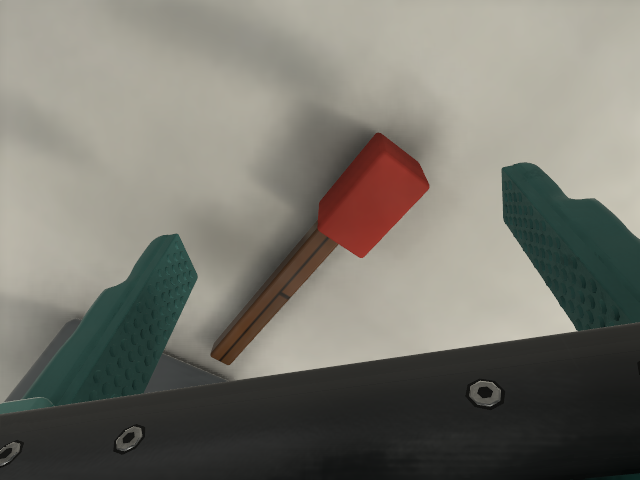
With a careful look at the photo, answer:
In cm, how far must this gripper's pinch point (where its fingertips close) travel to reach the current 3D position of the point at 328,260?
8.3

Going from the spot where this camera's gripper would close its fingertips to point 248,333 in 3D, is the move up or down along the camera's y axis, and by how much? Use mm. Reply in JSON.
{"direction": "down", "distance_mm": 57}

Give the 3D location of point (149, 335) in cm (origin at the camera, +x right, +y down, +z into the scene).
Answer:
(-4.9, 2.8, 12.7)

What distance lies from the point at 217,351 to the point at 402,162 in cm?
15.4

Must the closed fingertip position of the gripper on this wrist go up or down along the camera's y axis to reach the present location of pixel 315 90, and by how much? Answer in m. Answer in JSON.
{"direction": "up", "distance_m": 0.060}

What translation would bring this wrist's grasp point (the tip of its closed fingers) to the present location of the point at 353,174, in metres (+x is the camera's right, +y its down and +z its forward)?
(0.009, -0.023, 0.035)

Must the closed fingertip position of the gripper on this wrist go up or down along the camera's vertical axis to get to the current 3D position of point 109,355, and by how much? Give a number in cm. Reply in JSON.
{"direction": "down", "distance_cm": 3.3}

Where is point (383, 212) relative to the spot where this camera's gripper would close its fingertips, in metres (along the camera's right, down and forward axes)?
(0.021, -0.007, 0.032)

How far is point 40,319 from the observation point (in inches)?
10.27

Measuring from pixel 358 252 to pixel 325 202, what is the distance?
0.091ft

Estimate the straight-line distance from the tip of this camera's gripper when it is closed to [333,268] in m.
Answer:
0.086

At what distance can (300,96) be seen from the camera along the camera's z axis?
0.191m

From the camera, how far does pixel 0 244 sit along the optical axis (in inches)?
9.24

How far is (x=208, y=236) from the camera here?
22.9 cm

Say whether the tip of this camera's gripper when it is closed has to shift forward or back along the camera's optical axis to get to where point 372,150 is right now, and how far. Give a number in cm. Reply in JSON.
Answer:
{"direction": "forward", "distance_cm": 3.1}

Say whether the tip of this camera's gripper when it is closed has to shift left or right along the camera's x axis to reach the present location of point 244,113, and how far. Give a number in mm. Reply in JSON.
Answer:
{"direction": "left", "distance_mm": 39}

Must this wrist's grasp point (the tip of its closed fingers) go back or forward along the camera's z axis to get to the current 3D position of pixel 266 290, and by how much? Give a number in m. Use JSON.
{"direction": "forward", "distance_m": 0.078}

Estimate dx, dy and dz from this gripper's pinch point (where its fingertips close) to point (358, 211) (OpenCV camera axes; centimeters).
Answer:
(1.0, -0.7, 3.2)

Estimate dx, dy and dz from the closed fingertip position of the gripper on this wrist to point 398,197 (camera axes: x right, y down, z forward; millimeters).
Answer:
(26, -13, 28)
